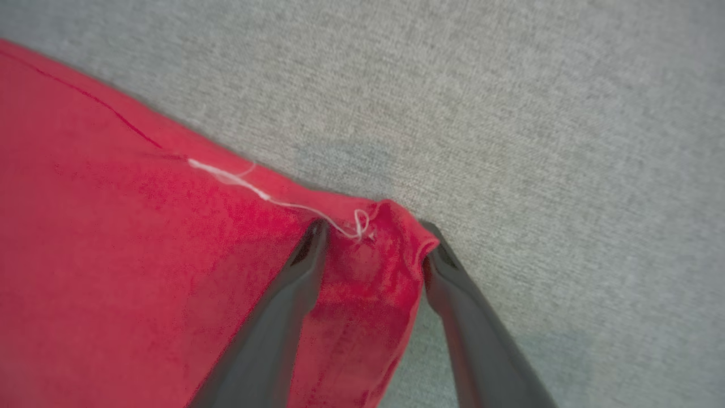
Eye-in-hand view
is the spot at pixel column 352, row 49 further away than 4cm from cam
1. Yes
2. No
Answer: 1
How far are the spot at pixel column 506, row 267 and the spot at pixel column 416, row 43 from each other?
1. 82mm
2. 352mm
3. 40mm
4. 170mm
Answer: 1
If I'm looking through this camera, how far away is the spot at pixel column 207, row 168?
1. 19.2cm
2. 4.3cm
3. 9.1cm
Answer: 3
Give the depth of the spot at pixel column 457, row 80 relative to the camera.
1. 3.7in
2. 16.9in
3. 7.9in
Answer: 1
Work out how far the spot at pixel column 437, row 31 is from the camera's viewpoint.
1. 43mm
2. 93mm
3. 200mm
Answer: 2
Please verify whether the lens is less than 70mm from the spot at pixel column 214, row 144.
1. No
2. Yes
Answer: 1
